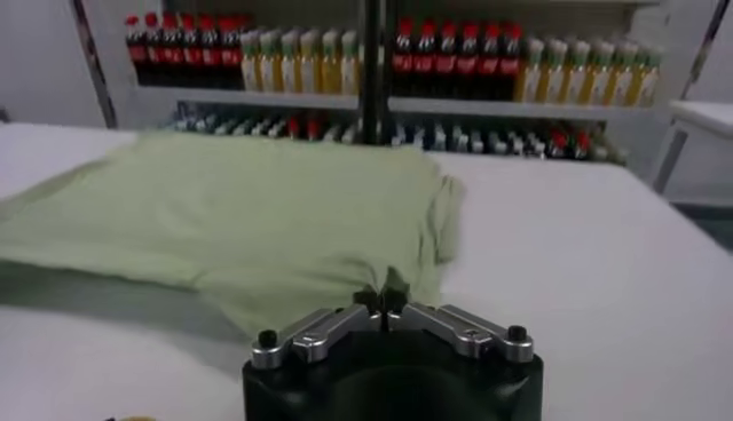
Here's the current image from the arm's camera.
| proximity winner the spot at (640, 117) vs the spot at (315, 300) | The spot at (315, 300) |
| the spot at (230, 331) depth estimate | 0.334 m |
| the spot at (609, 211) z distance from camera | 0.504 m |
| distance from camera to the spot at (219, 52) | 1.342 m |
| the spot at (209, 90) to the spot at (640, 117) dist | 1.507 m |
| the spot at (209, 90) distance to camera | 1.370 m |
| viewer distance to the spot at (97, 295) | 0.368 m |
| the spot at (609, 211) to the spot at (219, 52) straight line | 1.336 m |
